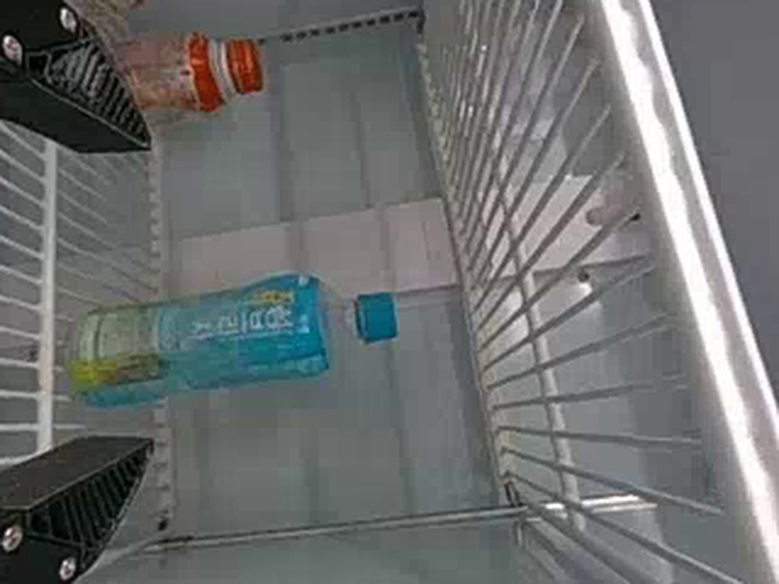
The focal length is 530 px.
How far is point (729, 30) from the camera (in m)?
0.375
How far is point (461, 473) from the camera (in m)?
0.454
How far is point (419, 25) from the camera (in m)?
0.523
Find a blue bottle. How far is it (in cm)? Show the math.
Location: (239, 334)
Opposite edges: (72, 361), (392, 310)
Size in the image = sqrt((392 - 72)**2 + (361 - 310)**2) = 324 px
Physical size ~ 19.8 cm
Depth = focal length * physical size / size in the image = 530 * 19.8 / 324 = 32.4 cm
